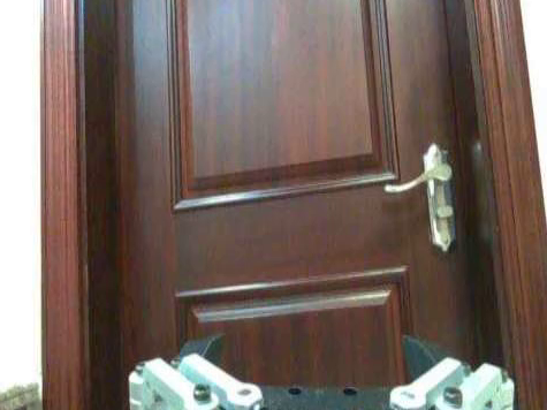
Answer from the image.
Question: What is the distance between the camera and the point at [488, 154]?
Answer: 56.5 centimetres

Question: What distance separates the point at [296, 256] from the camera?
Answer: 70.0 centimetres

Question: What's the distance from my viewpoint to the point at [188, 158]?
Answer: 75.9 centimetres

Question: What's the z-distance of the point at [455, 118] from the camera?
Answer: 66.6 centimetres

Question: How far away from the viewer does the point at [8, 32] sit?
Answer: 74.5 centimetres

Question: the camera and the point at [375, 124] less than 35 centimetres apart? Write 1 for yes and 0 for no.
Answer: 0

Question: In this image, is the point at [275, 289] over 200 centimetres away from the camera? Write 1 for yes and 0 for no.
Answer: 0

